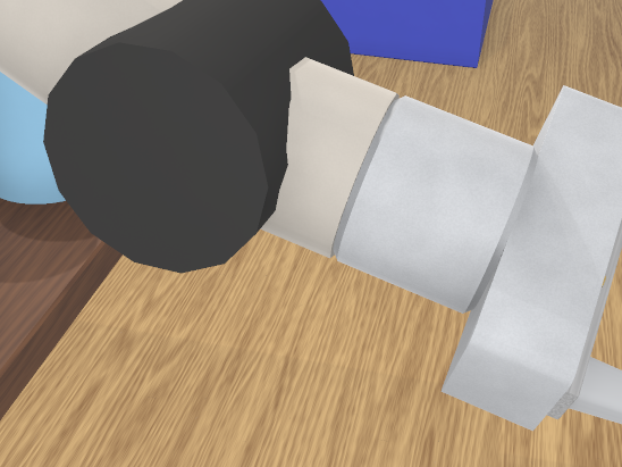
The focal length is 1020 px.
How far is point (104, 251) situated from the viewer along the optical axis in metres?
0.690

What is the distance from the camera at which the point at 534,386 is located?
0.365 meters

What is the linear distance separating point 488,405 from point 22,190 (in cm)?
43.9

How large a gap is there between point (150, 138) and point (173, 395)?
140.4cm

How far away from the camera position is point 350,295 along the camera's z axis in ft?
6.613

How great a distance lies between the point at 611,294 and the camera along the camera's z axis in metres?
2.055

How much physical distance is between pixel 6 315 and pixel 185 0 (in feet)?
0.924

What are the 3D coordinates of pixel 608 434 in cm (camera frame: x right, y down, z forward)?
(49.1, 33.1, 169.7)

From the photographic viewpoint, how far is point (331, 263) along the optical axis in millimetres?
2117

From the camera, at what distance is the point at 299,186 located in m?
0.388

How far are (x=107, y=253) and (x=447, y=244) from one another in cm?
36.7

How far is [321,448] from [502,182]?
1.314 metres

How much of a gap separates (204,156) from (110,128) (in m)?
0.039

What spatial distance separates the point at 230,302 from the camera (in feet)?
6.495

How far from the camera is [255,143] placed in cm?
36.4

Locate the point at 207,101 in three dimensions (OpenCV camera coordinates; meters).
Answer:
(-0.037, -0.047, 0.362)

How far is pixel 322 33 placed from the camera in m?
0.429

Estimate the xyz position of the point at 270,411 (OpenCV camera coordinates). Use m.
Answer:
(-0.067, 0.298, 1.712)
